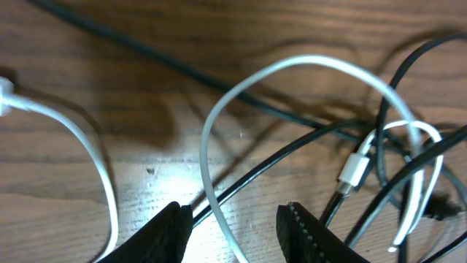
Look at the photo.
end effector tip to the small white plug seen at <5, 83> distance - 10.4 cm
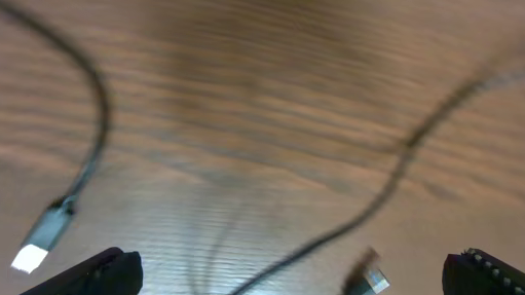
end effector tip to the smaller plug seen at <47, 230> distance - 18.9 cm
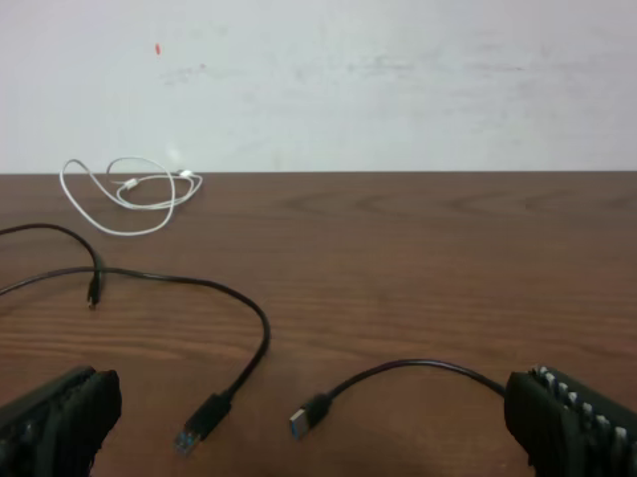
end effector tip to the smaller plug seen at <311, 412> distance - 19.1 cm
